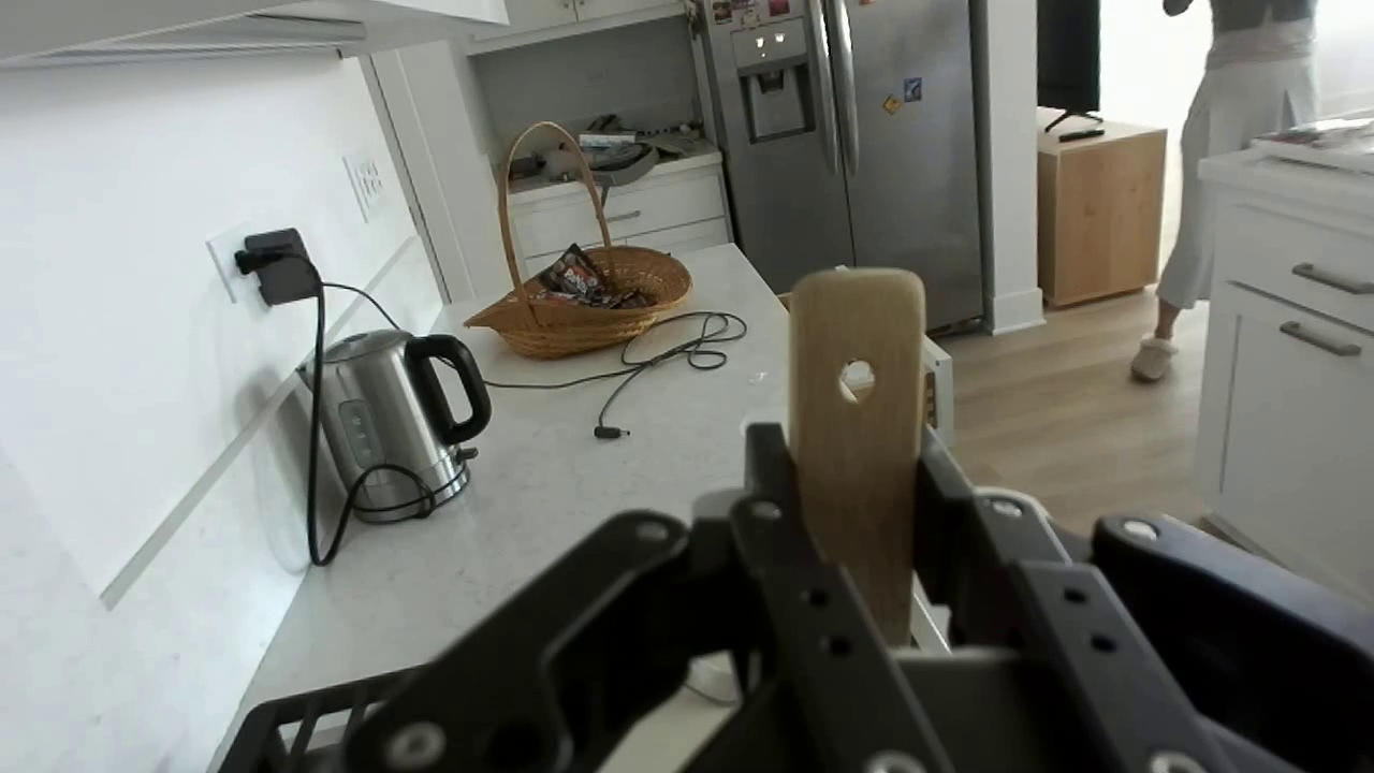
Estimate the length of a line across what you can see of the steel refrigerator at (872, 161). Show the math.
Physical span ≈ 90.4 cm
Opposite edges: (727, 166), (976, 158)
Span in the image = √((976 - 727)² + (166 - 158)²) = 249 px
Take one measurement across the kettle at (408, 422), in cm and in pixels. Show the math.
Physical span ≈ 20.1 cm
Opposite edges: (378, 331), (436, 505)
Span in the image = √((436 - 378)² + (505 - 331)²) = 183 px
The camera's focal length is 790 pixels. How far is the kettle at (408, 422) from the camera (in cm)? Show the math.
Distance = focal length · physical span / span in the image = 790 · 20.1 / 183 = 86.8 cm
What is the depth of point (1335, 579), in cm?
154.2
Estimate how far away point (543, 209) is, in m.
2.785
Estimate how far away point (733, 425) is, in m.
0.929
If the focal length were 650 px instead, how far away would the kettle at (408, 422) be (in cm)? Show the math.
Distance = focal length · physical span / span in the image = 650 · 20.1 / 183 = 71.4 cm
